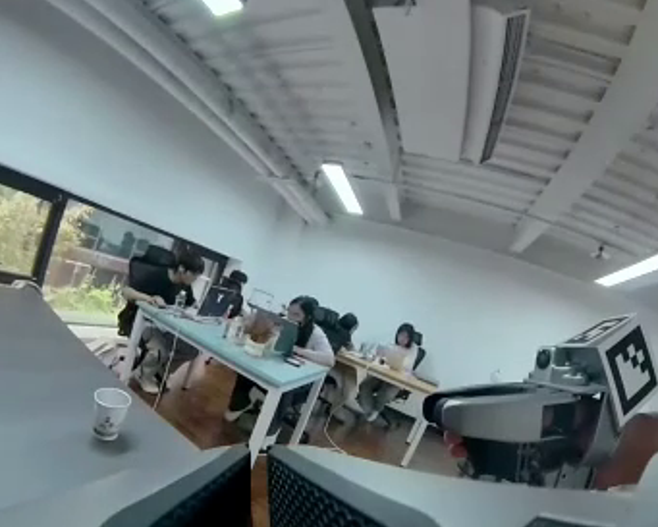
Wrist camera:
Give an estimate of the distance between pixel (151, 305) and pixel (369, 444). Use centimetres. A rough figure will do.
Approx. 243 centimetres
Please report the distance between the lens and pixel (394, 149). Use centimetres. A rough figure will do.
Approx. 301 centimetres
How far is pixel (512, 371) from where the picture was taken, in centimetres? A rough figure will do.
Approx. 368 centimetres
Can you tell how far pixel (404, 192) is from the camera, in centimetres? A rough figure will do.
Approx. 436 centimetres
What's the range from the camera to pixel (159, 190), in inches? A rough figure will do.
Approx. 105 inches
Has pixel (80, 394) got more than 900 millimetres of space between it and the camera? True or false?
False
